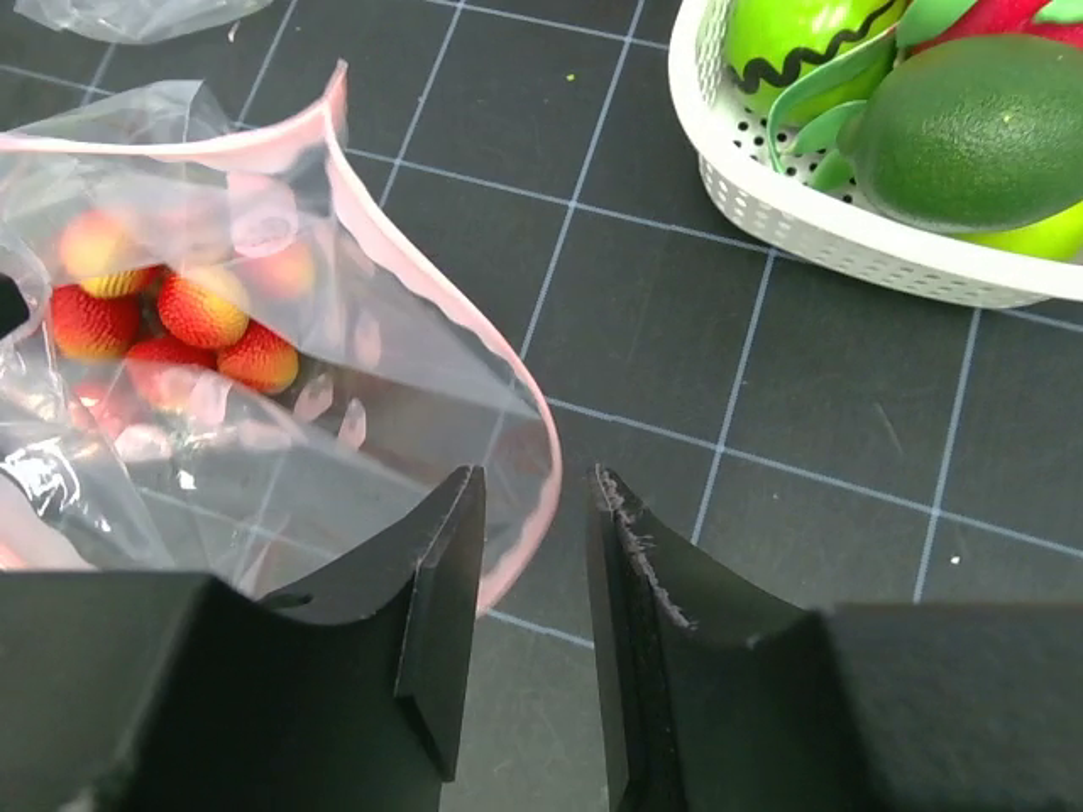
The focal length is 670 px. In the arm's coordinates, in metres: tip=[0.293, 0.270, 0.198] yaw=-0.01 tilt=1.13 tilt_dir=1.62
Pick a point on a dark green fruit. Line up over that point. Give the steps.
Dark green fruit: pixel (965, 144)
Going straight down, the gripper lands at: (582, 534)
Gap right in the image ≈ 0.134 m
Gap up in the image ≈ 0.116 m
Image right, in the arm's axes = (cos(yaw), sin(yaw)) = (cos(-0.01), sin(-0.01)) = (1.000, -0.010)
Image up, in the arm's axes = (-sin(yaw), cos(yaw)) = (0.010, 1.000)
Move = gap right * image right + gap up * image up = 0.134 * (1.000, -0.010) + 0.116 * (0.010, 1.000) = (0.135, 0.115) m
New position = tip + move = (0.293, 0.270) + (0.135, 0.115) = (0.428, 0.385) m
Length of the move = sqrt(0.135^2 + 0.115^2) = 0.177 m
Lined up before moving (within 0.02 m)? 0.177 >= 0.02, so no
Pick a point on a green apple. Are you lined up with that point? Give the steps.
Green apple: pixel (775, 41)
Going straight down, the gripper lands at: (582, 534)
Gap right in the image ≈ 0.093 m
Gap up in the image ≈ 0.209 m
Image right, in the arm's axes = (cos(yaw), sin(yaw)) = (cos(-0.01), sin(-0.01)) = (1.000, -0.010)
Image up, in the arm's axes = (-sin(yaw), cos(yaw)) = (0.010, 1.000)
Move = gap right * image right + gap up * image up = 0.093 * (1.000, -0.010) + 0.209 * (0.010, 1.000) = (0.095, 0.208) m
New position = tip + move = (0.293, 0.270) + (0.095, 0.208) = (0.388, 0.478) m
Length of the move = sqrt(0.095^2 + 0.208^2) = 0.229 m
Lined up (within 0.02 m)? 0.229 >= 0.02, so no
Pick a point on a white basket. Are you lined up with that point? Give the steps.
White basket: pixel (830, 229)
Going straight down, the gripper lands at: (582, 534)
Gap right in the image ≈ 0.102 m
Gap up in the image ≈ 0.110 m
Image right, in the arm's axes = (cos(yaw), sin(yaw)) = (cos(-0.01), sin(-0.01)) = (1.000, -0.010)
Image up, in the arm's axes = (-sin(yaw), cos(yaw)) = (0.010, 1.000)
Move = gap right * image right + gap up * image up = 0.102 * (1.000, -0.010) + 0.110 * (0.010, 1.000) = (0.103, 0.109) m
New position = tip + move = (0.293, 0.270) + (0.103, 0.109) = (0.396, 0.379) m
Length of the move = sqrt(0.103^2 + 0.109^2) = 0.150 m
Lined up (within 0.02 m)? 0.150 >= 0.02, so no
